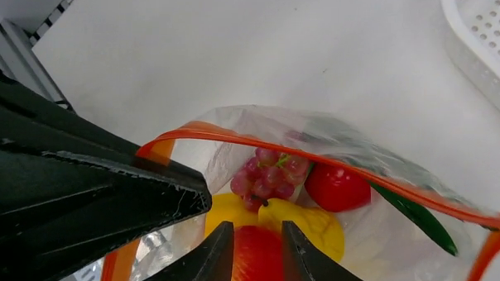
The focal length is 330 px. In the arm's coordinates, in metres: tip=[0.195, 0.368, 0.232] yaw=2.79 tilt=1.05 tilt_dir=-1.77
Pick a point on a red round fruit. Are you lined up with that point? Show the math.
Red round fruit: pixel (337, 188)
Where the gripper would land if it went straight down: (309, 231)
Gap right in the picture: about 0.033 m
Gap up in the picture: about 0.037 m
Picture right, in the arm's axes = (cos(yaw), sin(yaw)) = (cos(2.79), sin(2.79)) = (-0.939, 0.344)
Picture up, in the arm's axes = (-sin(yaw), cos(yaw)) = (-0.344, -0.939)
Move = gap right * picture right + gap up * picture up = 0.033 * (-0.939, 0.344) + 0.037 * (-0.344, -0.939) = (-0.044, -0.023) m
Goal = tip + move = (0.195, 0.368) + (-0.044, -0.023) = (0.151, 0.345) m
Length of the move = sqrt((-0.044)^2 + (-0.023)^2) = 0.050 m
Lined up (within 0.02 m)? 0.050 >= 0.02, so no
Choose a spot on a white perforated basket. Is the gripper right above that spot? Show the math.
White perforated basket: pixel (486, 12)
Where the gripper would land if it went straight down: (309, 231)
Gap right in the picture: about 0.183 m
Gap up in the picture: about 0.217 m
Picture right, in the arm's axes = (cos(yaw), sin(yaw)) = (cos(2.79), sin(2.79)) = (-0.939, 0.344)
Picture up, in the arm's axes = (-sin(yaw), cos(yaw)) = (-0.344, -0.939)
Move = gap right * picture right + gap up * picture up = 0.183 * (-0.939, 0.344) + 0.217 * (-0.344, -0.939) = (-0.246, -0.141) m
Goal = tip + move = (0.195, 0.368) + (-0.246, -0.141) = (-0.051, 0.227) m
Length of the move = sqrt((-0.246)^2 + (-0.141)^2) = 0.284 m
Lined up (within 0.02 m)? 0.284 >= 0.02, so no
